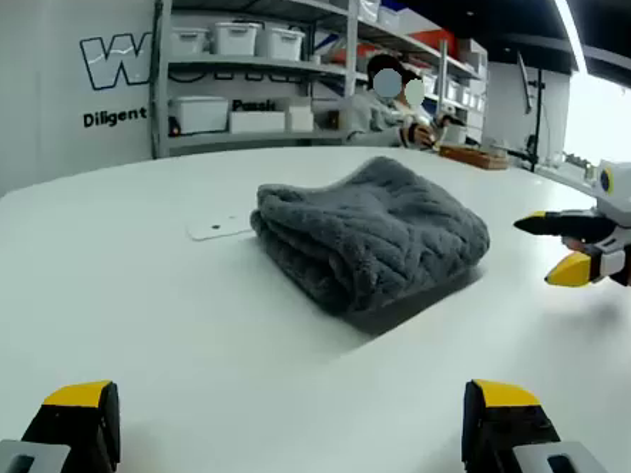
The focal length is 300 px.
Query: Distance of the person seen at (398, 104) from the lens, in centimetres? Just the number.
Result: 166.4
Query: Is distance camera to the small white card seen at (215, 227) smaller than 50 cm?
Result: Yes
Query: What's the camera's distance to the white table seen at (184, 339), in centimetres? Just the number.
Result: 17.0
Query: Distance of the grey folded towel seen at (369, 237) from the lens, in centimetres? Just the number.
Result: 18.3
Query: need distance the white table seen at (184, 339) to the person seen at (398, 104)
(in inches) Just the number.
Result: 71.7
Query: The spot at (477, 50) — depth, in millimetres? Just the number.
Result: 3989
